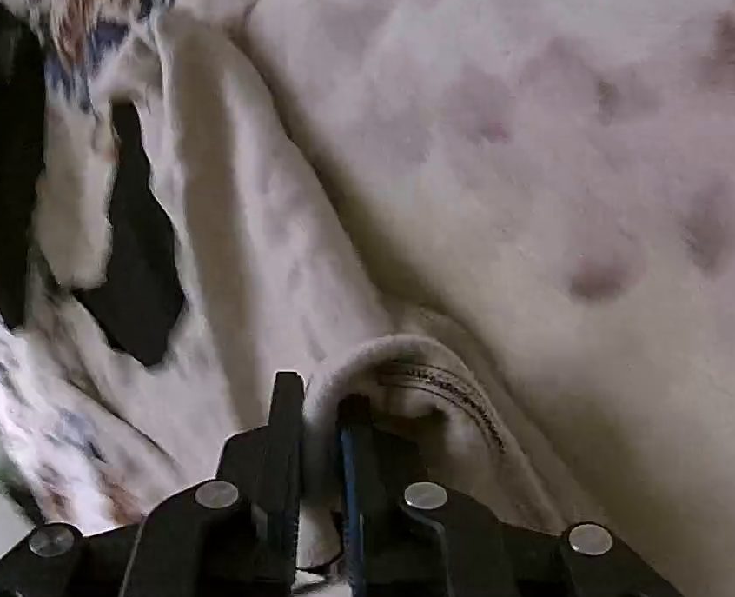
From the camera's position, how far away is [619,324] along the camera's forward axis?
120mm

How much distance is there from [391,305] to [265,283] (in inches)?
1.91

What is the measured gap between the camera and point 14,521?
1717mm

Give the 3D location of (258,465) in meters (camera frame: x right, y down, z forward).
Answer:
(-0.019, 0.029, 0.090)

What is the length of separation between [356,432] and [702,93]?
99 mm

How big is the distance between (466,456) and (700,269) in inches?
2.74

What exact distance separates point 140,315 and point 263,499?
0.237 m

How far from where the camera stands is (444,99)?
0.432ft

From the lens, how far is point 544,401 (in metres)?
0.139

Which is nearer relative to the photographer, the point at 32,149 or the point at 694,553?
the point at 694,553

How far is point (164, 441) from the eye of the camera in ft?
1.055

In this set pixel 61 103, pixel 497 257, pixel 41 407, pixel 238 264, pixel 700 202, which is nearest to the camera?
pixel 700 202

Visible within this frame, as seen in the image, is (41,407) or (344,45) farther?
(41,407)

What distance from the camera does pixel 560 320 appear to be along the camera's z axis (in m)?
0.130

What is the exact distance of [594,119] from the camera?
0.109m

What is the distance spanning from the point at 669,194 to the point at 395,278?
8.4 cm

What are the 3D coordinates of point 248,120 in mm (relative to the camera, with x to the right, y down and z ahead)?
(-39, -59, 168)

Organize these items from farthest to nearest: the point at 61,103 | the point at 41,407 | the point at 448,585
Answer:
the point at 41,407
the point at 61,103
the point at 448,585

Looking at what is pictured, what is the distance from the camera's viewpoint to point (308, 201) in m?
0.165

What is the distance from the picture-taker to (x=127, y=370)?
32.9 centimetres

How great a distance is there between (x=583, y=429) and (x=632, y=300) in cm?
3.9

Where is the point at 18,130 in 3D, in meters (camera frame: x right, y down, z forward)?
(-0.250, -0.117, 0.313)
